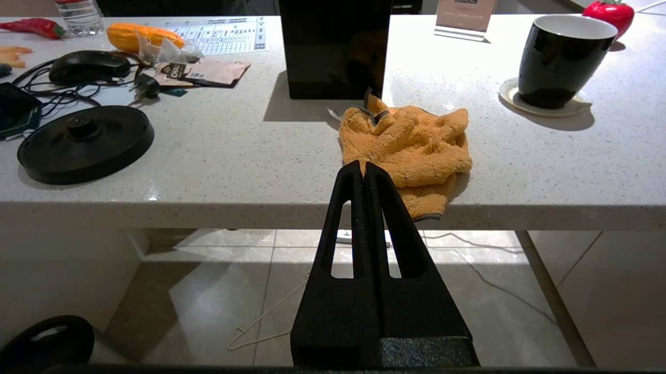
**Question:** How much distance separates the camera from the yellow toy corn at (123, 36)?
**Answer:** approximately 59.6cm

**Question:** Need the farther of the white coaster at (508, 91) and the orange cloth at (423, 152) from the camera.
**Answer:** the white coaster

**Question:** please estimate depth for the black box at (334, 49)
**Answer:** approximately 43.9cm

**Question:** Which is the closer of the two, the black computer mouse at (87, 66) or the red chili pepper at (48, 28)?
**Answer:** the black computer mouse

